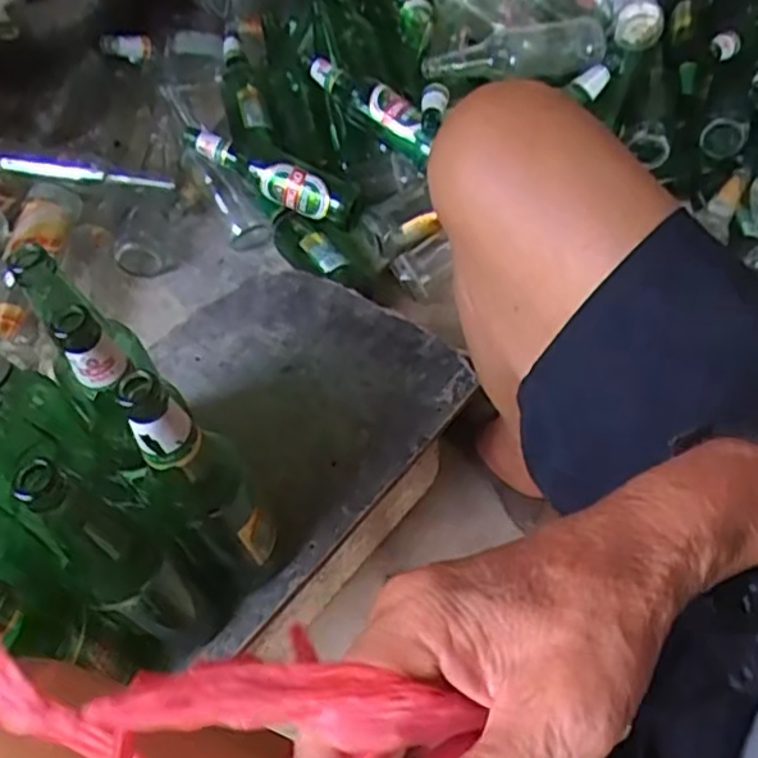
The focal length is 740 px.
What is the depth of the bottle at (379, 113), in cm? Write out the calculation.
Opposite edges: (316, 57), (430, 151)
Real size ≈ 20.9 cm
Size in the image = √((430 - 316)² + (151 - 57)²) = 148 px
Distance from the camera = focal length × real size / size in the image = 740 × 20.9 / 148 = 104.5 cm
